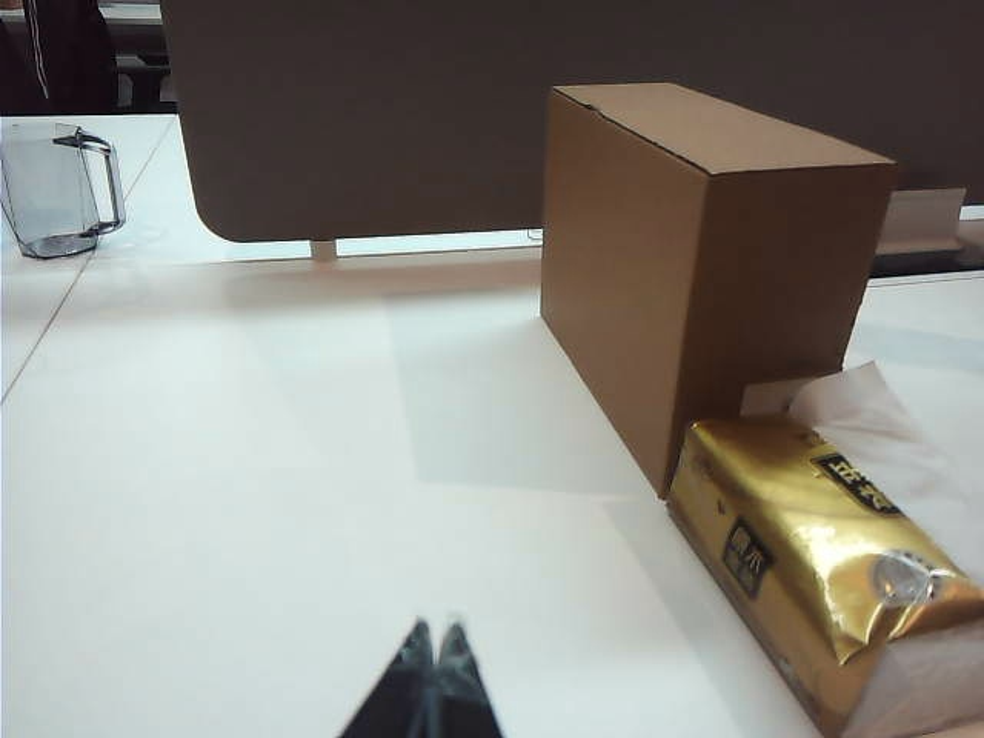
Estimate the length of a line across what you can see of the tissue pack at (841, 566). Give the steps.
Physical span ≈ 7.5 cm
Edges: (752, 629), (910, 519)
Span in pixels = √((910 − 752)² + (629 − 519)²) = 193 px
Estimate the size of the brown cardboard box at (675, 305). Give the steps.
Physical span ≈ 20.7 cm
Edges: (633, 456), (731, 105)
Span in pixels = √((731 − 633)² + (456 − 105)²) = 364 px
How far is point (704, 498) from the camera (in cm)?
31.9
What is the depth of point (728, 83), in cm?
64.2
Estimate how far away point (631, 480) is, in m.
0.382
